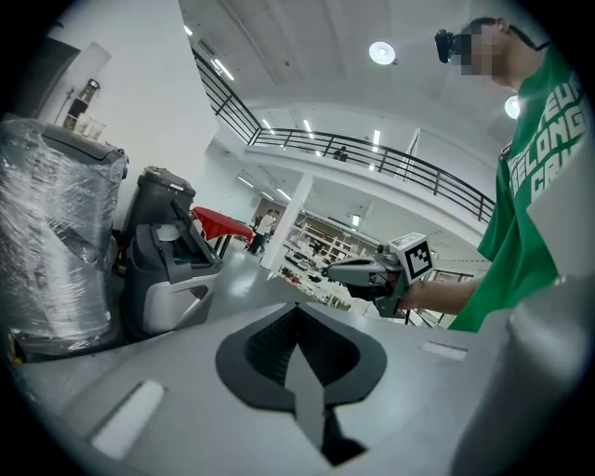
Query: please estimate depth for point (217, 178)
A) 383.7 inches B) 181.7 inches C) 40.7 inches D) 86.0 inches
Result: B)
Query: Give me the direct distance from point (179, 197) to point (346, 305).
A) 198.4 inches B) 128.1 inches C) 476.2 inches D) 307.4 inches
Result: B)
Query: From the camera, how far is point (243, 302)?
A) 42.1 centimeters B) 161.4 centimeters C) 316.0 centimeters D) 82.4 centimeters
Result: B)
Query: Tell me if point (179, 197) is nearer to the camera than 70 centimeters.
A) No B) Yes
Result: A)
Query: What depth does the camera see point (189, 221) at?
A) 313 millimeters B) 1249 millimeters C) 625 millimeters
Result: C)
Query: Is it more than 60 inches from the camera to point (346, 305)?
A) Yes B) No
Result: A)
